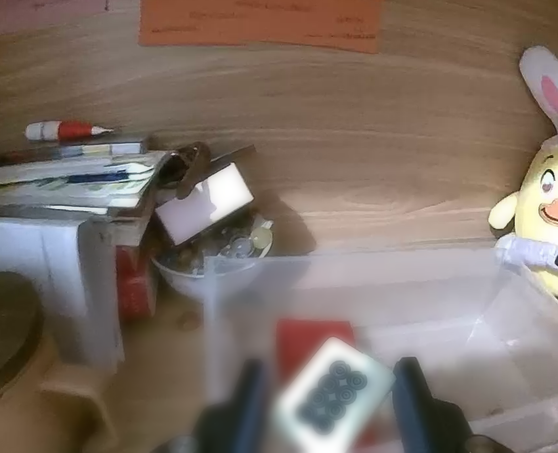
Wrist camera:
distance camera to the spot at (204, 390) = 27.1 centimeters
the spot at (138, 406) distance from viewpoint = 25.5 centimeters
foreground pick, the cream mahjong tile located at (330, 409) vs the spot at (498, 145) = the cream mahjong tile located at (330, 409)
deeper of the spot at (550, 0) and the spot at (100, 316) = the spot at (550, 0)
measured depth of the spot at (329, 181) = 40.2 centimeters
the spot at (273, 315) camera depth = 30.8 centimeters
